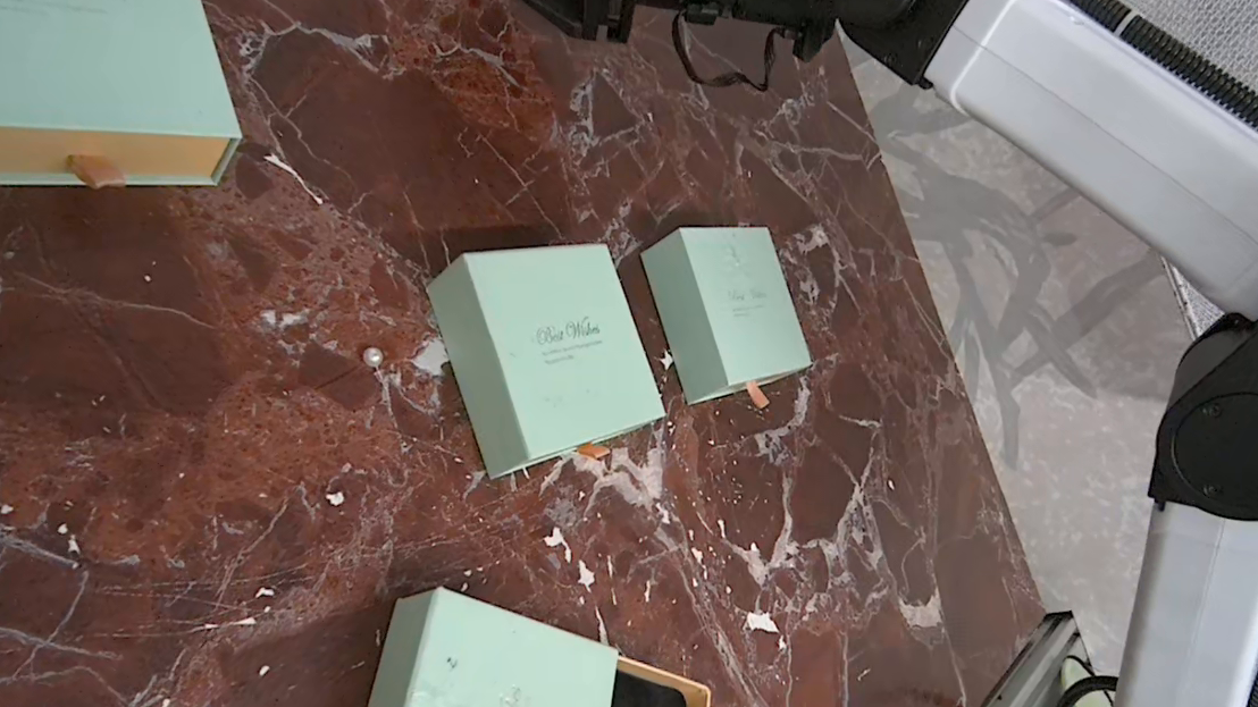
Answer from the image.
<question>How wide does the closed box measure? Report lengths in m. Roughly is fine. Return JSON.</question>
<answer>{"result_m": 0.09}</answer>
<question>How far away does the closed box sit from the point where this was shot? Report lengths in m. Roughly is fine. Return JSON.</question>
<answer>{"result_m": 0.35}</answer>
